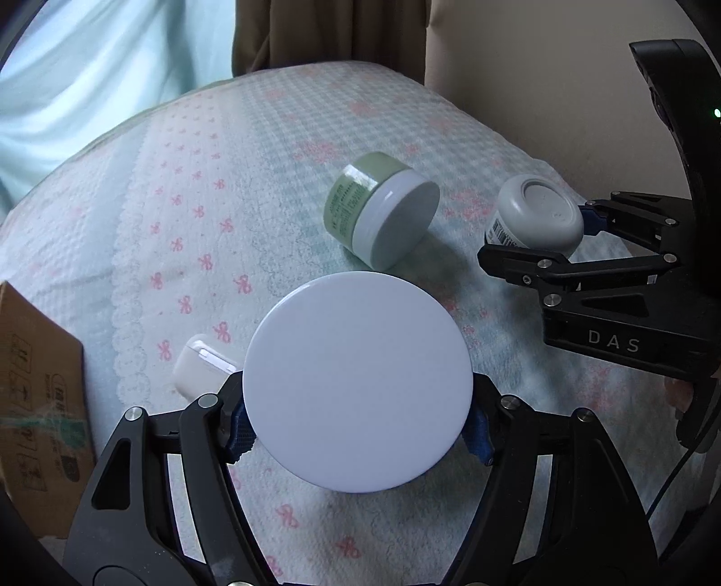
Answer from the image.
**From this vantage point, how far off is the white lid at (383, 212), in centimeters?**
~14.5 centimeters

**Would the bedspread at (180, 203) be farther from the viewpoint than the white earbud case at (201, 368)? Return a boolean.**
True

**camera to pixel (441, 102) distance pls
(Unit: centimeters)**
~37.4 centimeters

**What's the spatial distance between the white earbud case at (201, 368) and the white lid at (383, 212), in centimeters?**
~13.4 centimeters

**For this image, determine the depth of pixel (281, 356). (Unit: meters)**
~0.080 meters

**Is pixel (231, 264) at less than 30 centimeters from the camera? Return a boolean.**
True

